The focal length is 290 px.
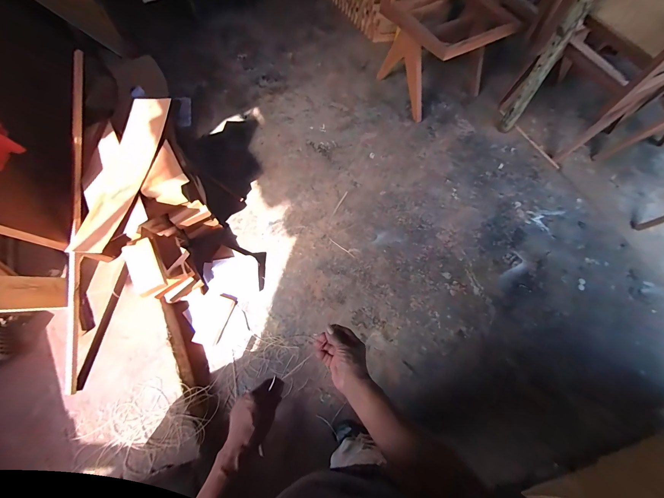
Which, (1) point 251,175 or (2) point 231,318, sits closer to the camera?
(2) point 231,318

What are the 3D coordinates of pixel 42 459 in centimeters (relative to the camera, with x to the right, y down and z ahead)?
(-106.5, 77.4, 107.6)

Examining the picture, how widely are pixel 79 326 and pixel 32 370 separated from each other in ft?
1.151

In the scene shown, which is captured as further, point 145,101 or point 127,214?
point 145,101

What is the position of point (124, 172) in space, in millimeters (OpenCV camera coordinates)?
(-840, -312, 1188)

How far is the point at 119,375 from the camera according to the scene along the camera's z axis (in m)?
1.161

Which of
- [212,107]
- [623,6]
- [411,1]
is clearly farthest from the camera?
[212,107]

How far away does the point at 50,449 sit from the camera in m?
1.085

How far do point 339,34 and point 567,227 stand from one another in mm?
1807

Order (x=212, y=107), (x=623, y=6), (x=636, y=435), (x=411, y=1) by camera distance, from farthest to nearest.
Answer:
(x=212, y=107) → (x=411, y=1) → (x=623, y=6) → (x=636, y=435)

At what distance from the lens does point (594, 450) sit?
3.361ft

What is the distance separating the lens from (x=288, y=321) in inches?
52.16

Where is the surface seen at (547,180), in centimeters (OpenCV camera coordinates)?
(112.0, -35.6, 152.0)

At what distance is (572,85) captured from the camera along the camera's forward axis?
1.699 m

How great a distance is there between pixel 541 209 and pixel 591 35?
1126 millimetres

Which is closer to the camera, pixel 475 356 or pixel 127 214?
pixel 127 214

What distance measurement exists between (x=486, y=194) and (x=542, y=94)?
872 millimetres

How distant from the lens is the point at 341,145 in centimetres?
166.9

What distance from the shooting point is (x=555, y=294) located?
1290 mm

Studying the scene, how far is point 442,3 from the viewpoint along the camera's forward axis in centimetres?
165.9

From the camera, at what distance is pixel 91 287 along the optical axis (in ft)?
4.308

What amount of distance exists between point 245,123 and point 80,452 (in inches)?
66.95

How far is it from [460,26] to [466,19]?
210 mm
